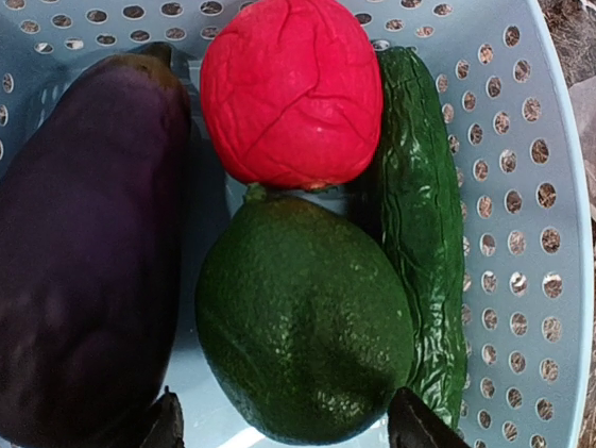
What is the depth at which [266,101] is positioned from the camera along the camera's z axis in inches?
3.81

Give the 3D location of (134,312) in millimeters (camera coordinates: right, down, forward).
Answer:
(-41, 22, 83)

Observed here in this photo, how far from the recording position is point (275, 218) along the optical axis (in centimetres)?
9.7

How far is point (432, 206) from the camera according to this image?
0.122 metres

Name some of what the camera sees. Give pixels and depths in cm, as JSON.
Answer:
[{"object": "green pepper", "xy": [304, 333], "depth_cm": 8.9}, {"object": "basket", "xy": [543, 172], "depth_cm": 10.3}]

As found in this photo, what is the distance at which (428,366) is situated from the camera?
0.386ft

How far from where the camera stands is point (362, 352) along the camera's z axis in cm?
9.2

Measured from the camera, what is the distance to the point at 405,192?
126 millimetres

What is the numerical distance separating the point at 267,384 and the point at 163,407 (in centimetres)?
2.8

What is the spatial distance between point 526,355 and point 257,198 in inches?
4.33

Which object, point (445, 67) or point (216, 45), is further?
point (445, 67)

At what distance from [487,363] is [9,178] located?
0.178 metres

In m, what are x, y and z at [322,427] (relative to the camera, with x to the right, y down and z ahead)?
(0.007, 0.056, 0.090)

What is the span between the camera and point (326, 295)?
0.299 feet

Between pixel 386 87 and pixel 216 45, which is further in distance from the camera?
pixel 386 87

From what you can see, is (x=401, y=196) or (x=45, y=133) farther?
(x=401, y=196)

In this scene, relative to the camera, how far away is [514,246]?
0.118 meters

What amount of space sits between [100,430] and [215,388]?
0.231 ft
